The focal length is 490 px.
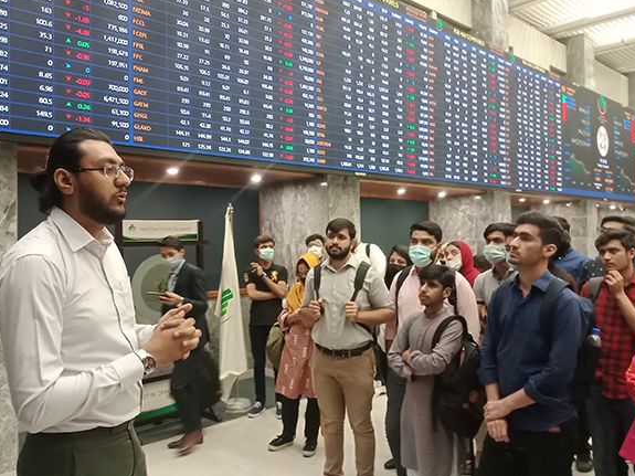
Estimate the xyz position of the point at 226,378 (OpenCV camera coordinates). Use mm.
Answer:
(-914, 1412, 4883)

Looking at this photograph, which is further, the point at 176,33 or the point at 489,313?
the point at 176,33

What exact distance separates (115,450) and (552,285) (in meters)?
1.90

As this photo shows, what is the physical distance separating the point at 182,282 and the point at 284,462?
167 centimetres

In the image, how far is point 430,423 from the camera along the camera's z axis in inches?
105

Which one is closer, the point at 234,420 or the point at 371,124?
the point at 234,420

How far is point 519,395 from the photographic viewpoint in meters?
2.17

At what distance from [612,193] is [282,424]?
29.7ft

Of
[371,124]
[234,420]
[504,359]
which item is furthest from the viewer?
[371,124]

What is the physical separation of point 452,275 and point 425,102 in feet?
13.8

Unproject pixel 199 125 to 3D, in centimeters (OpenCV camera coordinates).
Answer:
(-101, -97, 413)

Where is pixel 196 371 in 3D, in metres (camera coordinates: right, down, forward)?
(-1.08, 1.19, 4.30)

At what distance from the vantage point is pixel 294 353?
4119mm

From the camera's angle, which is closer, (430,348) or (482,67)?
(430,348)

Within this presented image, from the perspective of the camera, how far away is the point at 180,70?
402 cm

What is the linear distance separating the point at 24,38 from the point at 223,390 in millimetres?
3503

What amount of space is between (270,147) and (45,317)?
359cm

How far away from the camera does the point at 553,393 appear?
7.03ft

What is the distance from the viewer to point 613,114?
33.9ft

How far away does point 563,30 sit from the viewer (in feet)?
33.1

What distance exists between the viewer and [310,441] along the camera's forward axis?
13.0 ft

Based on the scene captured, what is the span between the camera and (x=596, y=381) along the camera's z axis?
2.88 meters

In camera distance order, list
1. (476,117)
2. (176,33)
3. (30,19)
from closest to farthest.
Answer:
(30,19) < (176,33) < (476,117)
